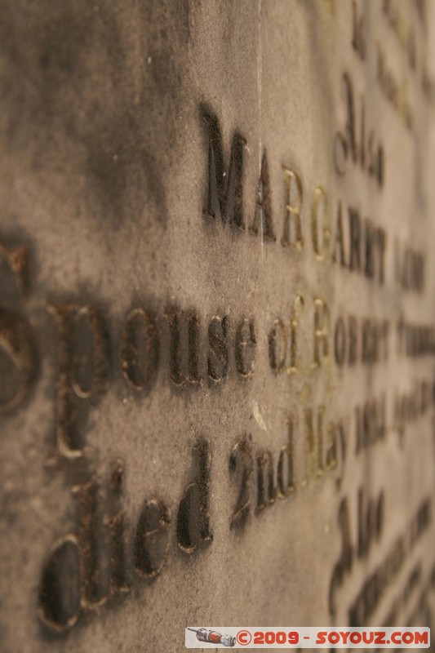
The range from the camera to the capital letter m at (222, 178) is 41.1 cm.
